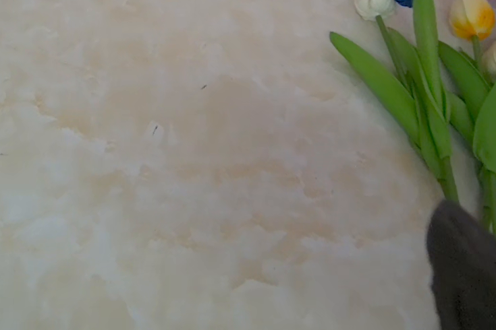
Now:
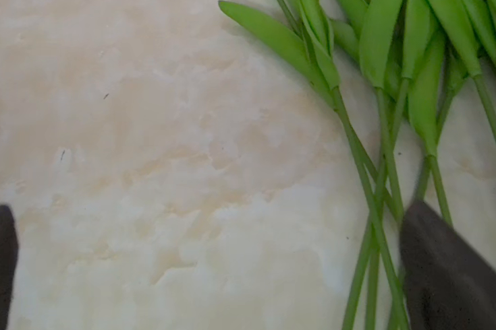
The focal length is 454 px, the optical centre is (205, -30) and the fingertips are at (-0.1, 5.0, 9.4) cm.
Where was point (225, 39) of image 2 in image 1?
[328, 71]
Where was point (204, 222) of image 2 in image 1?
[289, 245]
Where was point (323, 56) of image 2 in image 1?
[438, 122]
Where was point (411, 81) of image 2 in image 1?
out of view
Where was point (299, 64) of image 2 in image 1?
[405, 121]
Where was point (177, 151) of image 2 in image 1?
[269, 164]
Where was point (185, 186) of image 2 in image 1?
[273, 203]
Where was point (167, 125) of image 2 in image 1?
[261, 136]
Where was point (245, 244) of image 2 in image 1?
[329, 282]
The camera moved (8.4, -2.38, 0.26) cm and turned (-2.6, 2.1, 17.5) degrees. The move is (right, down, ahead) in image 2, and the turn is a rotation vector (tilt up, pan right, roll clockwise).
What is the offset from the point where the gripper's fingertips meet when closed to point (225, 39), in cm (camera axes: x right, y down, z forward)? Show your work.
In image 1: (328, 71)
Lens distortion: small
With the camera's turn undone = (328, 71) rotated by (2.6, -2.1, -17.5) degrees = (331, 11)
Disparity in x = 331 - 225 = 106 px
Pixels from centre = 331 - 205 = 126 px
Depth = (focal length * move right - pixels from centre * move ahead) / disparity = (454 * 8.4 - 126 * 0.26) / 106 = (3813.6 - 32.76) / 106 = 3780.84 / 106 = 35.7 cm
Right of the camera ~ 1.6 cm
Down from the camera ~ 5.1 cm
From the fingertips = (right, down, depth) - fingertips = (1.6, 5.1, 35.7) - (-0.1, 5.0, 9.4) = (1.7, 0.1, 26.3) cm
Would the fingertips close on that exact spot? no
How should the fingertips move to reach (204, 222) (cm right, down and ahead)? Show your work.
In image 1: (289, 245)
Lens distortion: small
With the camera's turn undone = (289, 245) rotated by (2.6, -2.1, -17.5) degrees = (343, 182)
Disparity in x = 343 - 204 = 139 px
Pixels from centre = 343 - 205 = 138 px
Depth = (focal length * move right - pixels from centre * move ahead) / disparity = (454 * 8.4 - 138 * 0.26) / 139 = (3813.6 - 35.88) / 139 = 3777.72 / 139 = 27.2 cm
Right of the camera ~ -0.1 cm
Down from the camera ~ 14.2 cm
From the fingertips = (right, down, depth) - fingertips = (-0.1, 14.2, 27.2) - (-0.1, 5.0, 9.4) = (0.0, 9.2, 17.8) cm
Would the fingertips close on that exact spot? no
